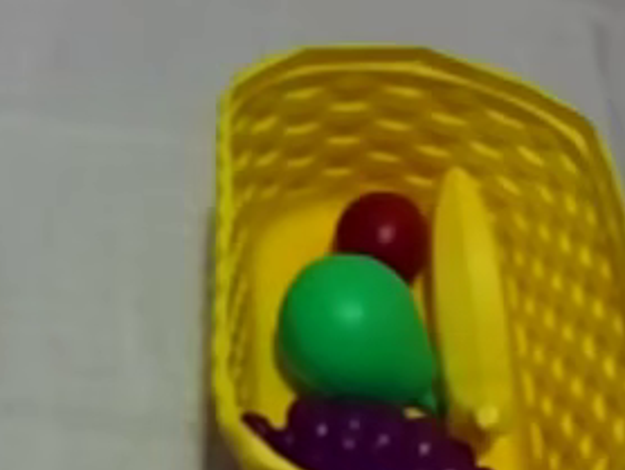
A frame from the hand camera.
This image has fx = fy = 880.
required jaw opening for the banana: 0.03 m
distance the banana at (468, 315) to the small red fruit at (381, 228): 0.06 m
